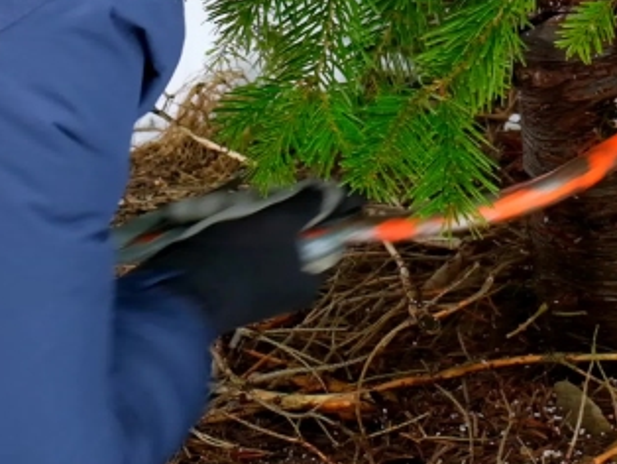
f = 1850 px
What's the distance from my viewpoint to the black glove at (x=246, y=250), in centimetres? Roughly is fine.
126 centimetres.
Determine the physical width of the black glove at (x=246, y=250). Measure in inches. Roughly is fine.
4 inches.
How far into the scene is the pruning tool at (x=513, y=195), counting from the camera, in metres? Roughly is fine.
1.44 metres.
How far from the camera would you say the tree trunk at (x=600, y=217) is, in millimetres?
1763 millimetres.
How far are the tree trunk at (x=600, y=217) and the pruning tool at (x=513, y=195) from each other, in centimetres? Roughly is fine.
34 centimetres.
